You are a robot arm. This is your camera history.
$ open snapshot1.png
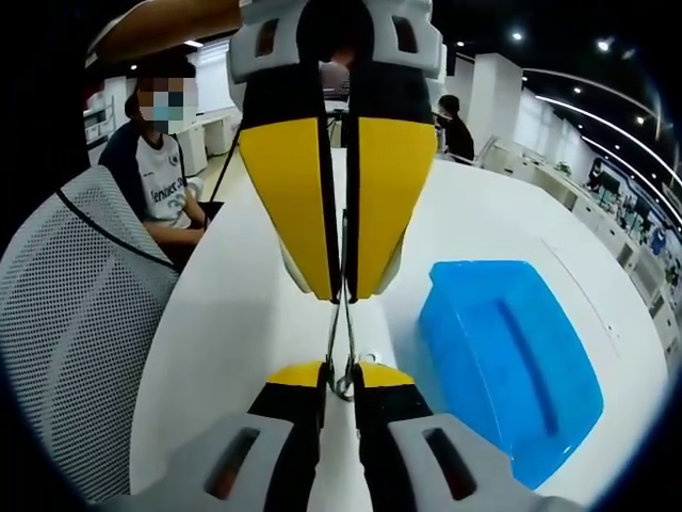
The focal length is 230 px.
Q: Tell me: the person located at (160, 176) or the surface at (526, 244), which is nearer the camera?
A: surface at (526, 244)
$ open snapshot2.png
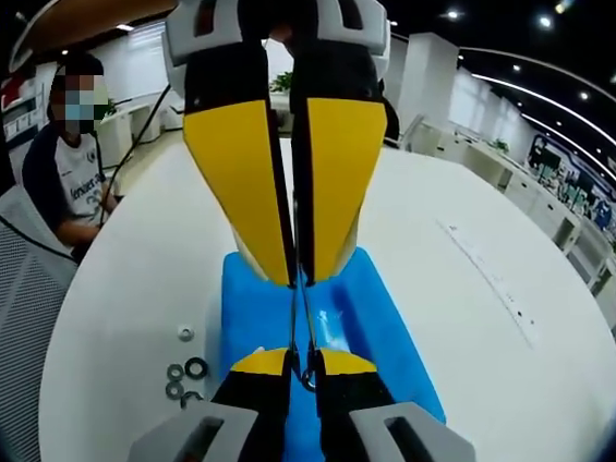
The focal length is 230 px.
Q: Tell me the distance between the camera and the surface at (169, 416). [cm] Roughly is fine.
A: 10
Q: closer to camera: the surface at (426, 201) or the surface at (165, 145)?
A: surface at (426, 201)
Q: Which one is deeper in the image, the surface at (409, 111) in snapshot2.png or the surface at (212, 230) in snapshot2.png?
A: surface at (409, 111) in snapshot2.png
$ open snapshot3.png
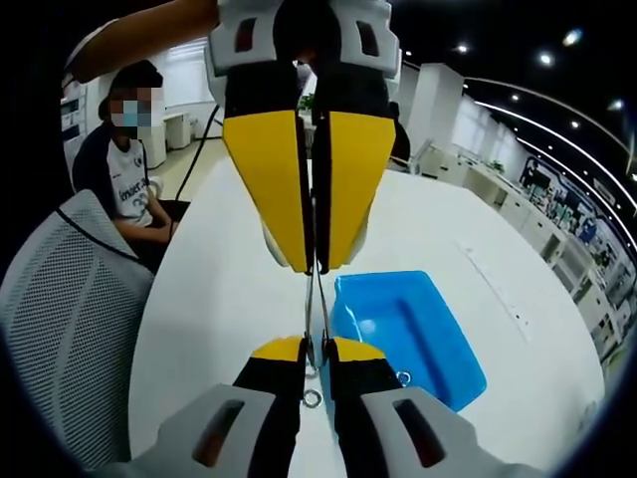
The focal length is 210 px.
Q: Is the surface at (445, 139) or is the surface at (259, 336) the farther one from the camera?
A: surface at (445, 139)
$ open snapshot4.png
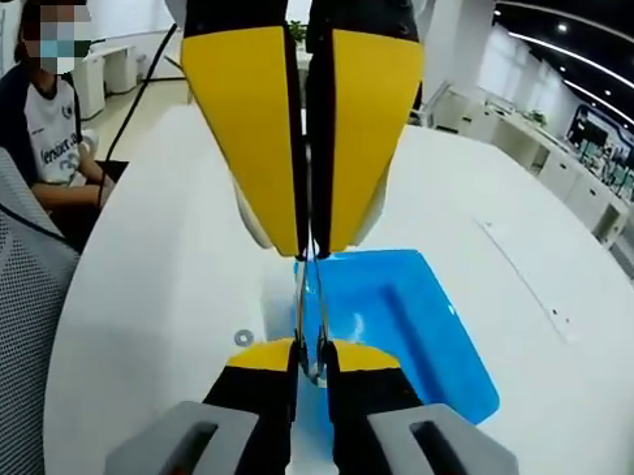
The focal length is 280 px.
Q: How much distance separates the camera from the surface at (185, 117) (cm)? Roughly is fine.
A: 52
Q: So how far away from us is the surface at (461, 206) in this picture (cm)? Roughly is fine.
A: 45
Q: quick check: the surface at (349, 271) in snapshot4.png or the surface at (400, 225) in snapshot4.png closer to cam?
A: surface at (349, 271) in snapshot4.png
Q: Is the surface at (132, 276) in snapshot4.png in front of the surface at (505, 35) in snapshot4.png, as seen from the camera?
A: Yes
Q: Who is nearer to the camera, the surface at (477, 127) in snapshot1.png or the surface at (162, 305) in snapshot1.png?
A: surface at (162, 305) in snapshot1.png
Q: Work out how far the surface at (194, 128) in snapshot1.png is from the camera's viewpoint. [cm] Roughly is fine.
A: 224
